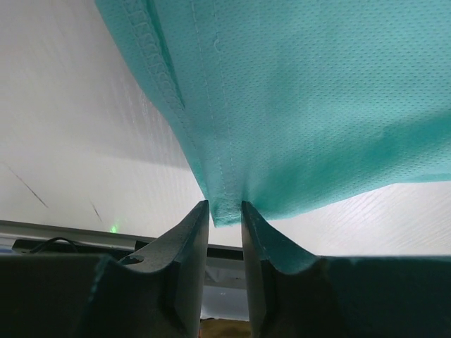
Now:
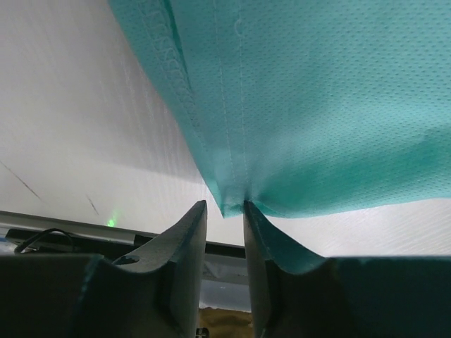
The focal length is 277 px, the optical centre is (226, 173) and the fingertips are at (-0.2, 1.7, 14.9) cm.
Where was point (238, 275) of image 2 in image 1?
[236, 279]
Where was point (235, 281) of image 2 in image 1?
[233, 285]
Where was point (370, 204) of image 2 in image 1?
[348, 198]
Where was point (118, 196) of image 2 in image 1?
[120, 201]
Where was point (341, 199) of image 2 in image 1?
[322, 198]
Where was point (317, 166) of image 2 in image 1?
[297, 170]
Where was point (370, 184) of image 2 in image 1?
[344, 182]
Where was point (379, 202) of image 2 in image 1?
[355, 195]
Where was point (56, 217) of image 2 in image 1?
[60, 225]
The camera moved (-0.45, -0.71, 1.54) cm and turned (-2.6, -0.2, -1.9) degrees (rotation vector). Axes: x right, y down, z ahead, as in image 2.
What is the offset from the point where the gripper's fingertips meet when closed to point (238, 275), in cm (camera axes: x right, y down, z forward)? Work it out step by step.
Same point in image 1: (236, 279)
Lens distortion: small
Corrected for the turn = (236, 279) rotated by (2.6, 0.2, 1.9) degrees = (234, 265)
Shift in y = 265 - 275 = -10 px
Pixels from centre = 265 - 173 = 92 px
Depth = (focal length * move down - pixels from centre * move ahead) / shift = (277 * (-0.71) - 92 * 1.54) / (-10) = (-196.67 - 141.68) / (-10) = -338.35 / (-10) = 33.8 cm
Right of the camera = (x - centre x) * depth / focal length = (238 - 226) * 33.8 / 277 = 1.5 cm
Down from the camera = (y - centre y) * depth / focal length = (275 - 173) * 33.8 / 277 = 12.4 cm
Offset = (right, down, depth) - fingertips = (1.5, 12.4, 33.8) - (-0.2, 1.7, 14.9) = (1.7, 10.7, 18.9) cm
Between the fingers? no
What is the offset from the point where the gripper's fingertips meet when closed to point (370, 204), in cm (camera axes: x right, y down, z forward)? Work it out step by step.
Same point in image 1: (348, 198)
Lens distortion: small
Corrected for the turn = (348, 198) rotated by (2.6, 0.2, 1.9) degrees = (348, 189)
Shift in x = 348 - 370 = -22 px
Pixels from centre = 348 - 226 = 122 px
Depth = (focal length * move right - pixels from centre * move ahead) / shift = (277 * (-0.45) - 122 * 1.54) / (-22) = (-124.65 - 187.88) / (-22) = -312.53 / (-22) = 14.2 cm
Right of the camera = (x - centre x) * depth / focal length = (370 - 226) * 14.2 / 277 = 7.4 cm
Down from the camera = (y - centre y) * depth / focal length = (204 - 173) * 14.2 / 277 = 1.6 cm
Offset = (right, down, depth) - fingertips = (7.4, 1.6, 14.2) - (-0.2, 1.7, 14.9) = (7.6, -0.1, -0.7) cm
Between the fingers? no
